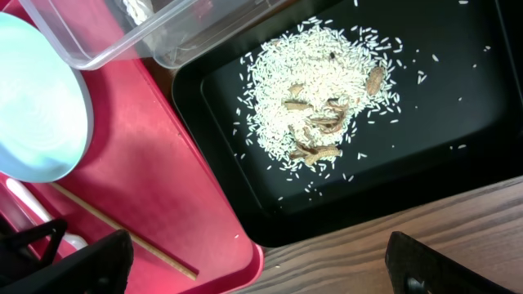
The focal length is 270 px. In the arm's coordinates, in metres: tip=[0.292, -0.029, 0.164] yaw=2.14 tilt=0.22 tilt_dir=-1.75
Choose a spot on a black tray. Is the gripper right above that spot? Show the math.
Black tray: pixel (411, 174)
Spot straight below the gripper: (288, 135)
Error right in the image ≈ 0.116 m
Error up in the image ≈ -0.032 m
Image right, in the arm's axes = (cos(yaw), sin(yaw)) = (cos(2.14), sin(2.14)) = (-0.539, 0.842)
Image up, in the arm's axes = (-sin(yaw), cos(yaw)) = (-0.842, -0.539)
Move = error right × image right + error up × image up = 0.116 × (-0.539, 0.842) + (-0.032) × (-0.842, -0.539) = (-0.036, 0.115) m
Goal = tip + move = (0.292, -0.029) + (-0.036, 0.115) = (0.256, 0.086) m
Length of the move = √((-0.036)² + 0.115²) = 0.121 m
Lined up (within 0.02 m)? 0.121 ≥ 0.02, so no
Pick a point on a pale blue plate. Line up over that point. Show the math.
Pale blue plate: pixel (46, 107)
Spot straight below the gripper: (288, 135)
Error right in the image ≈ -0.273 m
Error up in the image ≈ 0.019 m
Image right, in the arm's axes = (cos(yaw), sin(yaw)) = (cos(2.14), sin(2.14)) = (-0.539, 0.842)
Image up, in the arm's axes = (-sin(yaw), cos(yaw)) = (-0.842, -0.539)
Move = error right × image right + error up × image up = -0.273 × (-0.539, 0.842) + 0.019 × (-0.842, -0.539) = (0.131, -0.240) m
Goal = tip + move = (0.292, -0.029) + (0.131, -0.240) = (0.423, -0.269) m
Length of the move = √(0.131² + (-0.240)²) = 0.273 m
Already lined up (within 0.02 m)? 0.273 ≥ 0.02, so no
